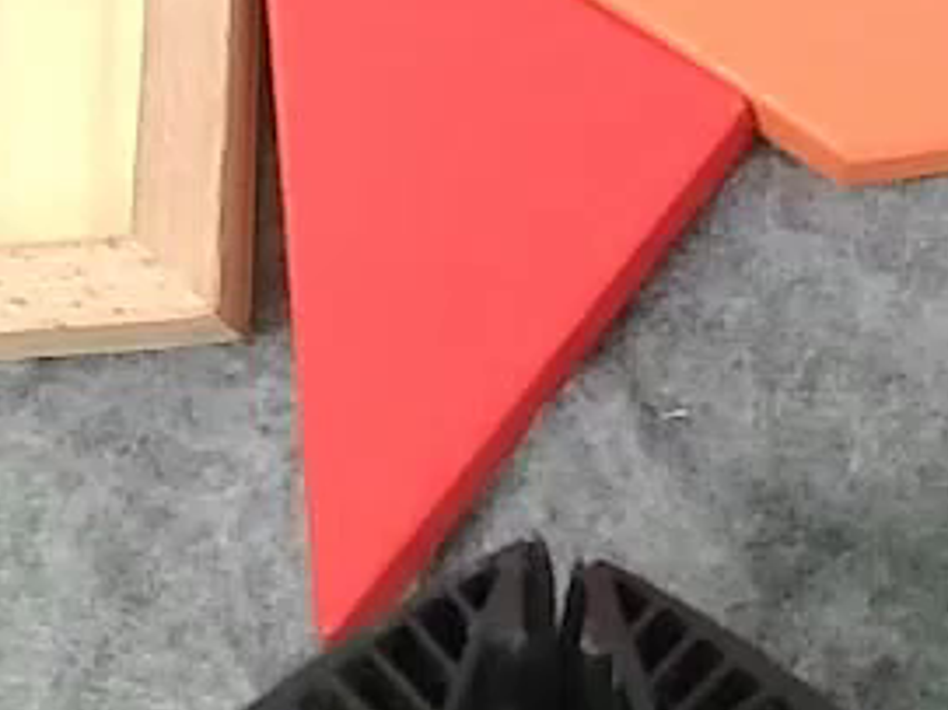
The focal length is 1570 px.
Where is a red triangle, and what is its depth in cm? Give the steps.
Location: (494, 152)
Edge pixels: (284, 223), (713, 188)
Apparent size = √((713 - 284)² + (223 - 188)²) = 430 px
Actual size ≈ 4.4 cm
Distance = focal length · actual size / apparent size = 1570 · 4.4 / 430 = 16.1 cm
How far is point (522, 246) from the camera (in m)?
0.158
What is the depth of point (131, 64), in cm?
17.5
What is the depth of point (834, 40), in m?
0.164
